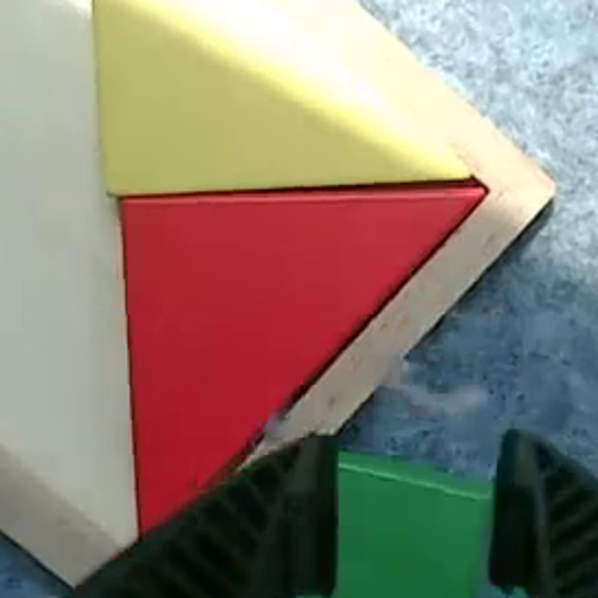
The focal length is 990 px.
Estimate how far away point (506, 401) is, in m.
0.197
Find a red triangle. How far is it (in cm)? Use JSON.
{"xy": [249, 289], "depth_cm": 18.5}
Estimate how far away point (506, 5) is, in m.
0.195
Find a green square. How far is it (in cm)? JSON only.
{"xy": [414, 522], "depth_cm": 18.9}
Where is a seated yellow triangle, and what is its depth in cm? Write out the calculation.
Position in the image: (225, 97)
Endpoints: (111, 189), (276, 4)
Span in the image = sqrt((276 - 111)**2 + (189 - 4)**2) = 248 px
True span ~ 4.6 cm
Depth = focal length * true span / span in the image = 990 * 4.6 / 248 = 18.4 cm
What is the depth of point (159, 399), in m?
0.187
